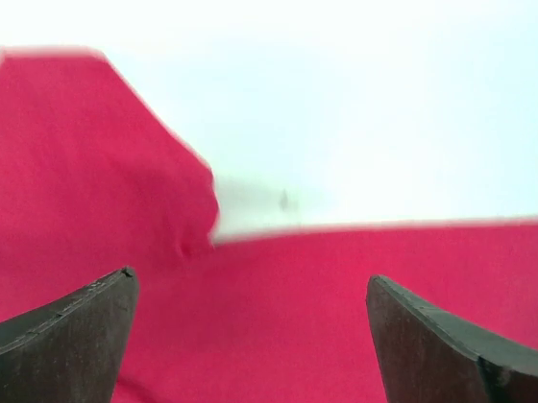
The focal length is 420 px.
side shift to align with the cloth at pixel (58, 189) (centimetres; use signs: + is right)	-12.3
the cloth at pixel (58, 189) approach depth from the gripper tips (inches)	4.0
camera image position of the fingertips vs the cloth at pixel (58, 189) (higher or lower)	lower
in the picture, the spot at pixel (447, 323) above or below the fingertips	below
